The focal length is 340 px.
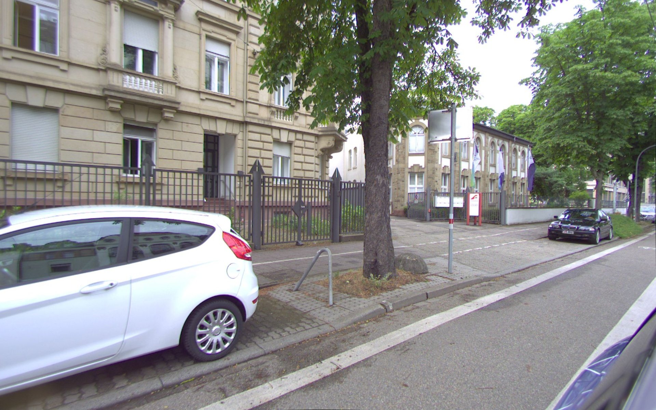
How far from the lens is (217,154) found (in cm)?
1648

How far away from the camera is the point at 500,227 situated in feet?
58.6

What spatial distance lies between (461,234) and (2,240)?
1478 cm

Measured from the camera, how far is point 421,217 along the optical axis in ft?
74.0

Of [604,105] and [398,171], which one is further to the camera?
[398,171]

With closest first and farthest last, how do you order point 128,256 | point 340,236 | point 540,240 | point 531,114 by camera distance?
point 128,256, point 340,236, point 540,240, point 531,114

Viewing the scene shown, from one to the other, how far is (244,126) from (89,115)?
5754 millimetres

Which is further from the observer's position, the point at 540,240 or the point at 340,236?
the point at 540,240

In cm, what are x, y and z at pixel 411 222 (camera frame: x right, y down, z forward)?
(499, 119, 1916)

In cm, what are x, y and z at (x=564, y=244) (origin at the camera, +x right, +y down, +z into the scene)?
(917, 157, 1288)

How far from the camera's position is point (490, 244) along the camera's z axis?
11947 mm

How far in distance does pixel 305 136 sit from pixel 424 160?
12.2 meters

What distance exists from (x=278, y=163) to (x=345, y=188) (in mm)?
6391

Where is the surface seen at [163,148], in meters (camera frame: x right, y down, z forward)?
(-6.18, -1.95, 13.11)

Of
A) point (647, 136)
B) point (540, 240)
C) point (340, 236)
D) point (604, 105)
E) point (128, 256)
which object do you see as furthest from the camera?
point (647, 136)

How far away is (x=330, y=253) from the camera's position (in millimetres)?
8903

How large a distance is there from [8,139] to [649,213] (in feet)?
136

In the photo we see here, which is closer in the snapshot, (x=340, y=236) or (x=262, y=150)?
(x=340, y=236)

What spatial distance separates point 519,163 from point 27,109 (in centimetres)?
3984

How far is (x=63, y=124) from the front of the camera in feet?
36.5

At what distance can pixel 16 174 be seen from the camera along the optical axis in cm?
1027

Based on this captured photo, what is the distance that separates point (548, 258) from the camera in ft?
31.6

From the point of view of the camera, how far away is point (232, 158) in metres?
15.7
